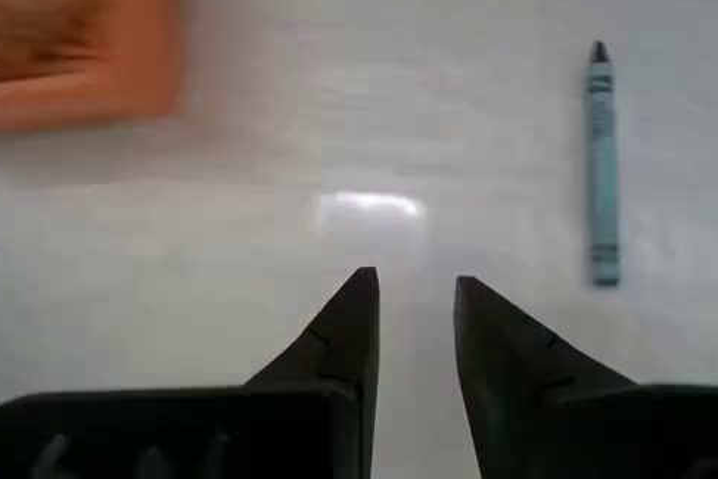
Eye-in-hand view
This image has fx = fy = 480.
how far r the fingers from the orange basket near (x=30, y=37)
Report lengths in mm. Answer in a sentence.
From the end effector fingertips to the orange basket near (x=30, y=37) it is 229 mm.
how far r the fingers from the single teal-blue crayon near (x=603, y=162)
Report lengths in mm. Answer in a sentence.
From the end effector fingertips to the single teal-blue crayon near (x=603, y=162) it is 117 mm.
